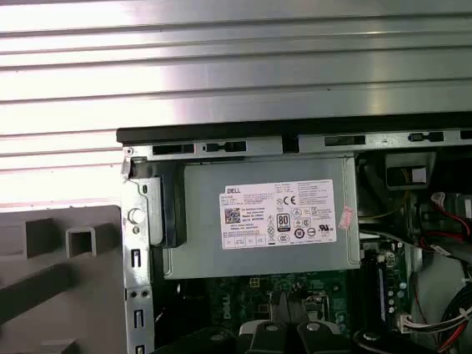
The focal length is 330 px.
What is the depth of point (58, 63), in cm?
38.1
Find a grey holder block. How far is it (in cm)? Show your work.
Pixel: (27, 240)
Endpoints: (25, 221), (31, 257)
Span in pixels = √((31 - 25)² + (257 - 221)²) = 36 px
Actual span ≈ 3.8 cm
Distance from the camera = focal length · actual span / span in pixels = 330 · 3.8 / 36 = 34.8 cm
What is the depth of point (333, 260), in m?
0.224
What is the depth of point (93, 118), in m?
0.380
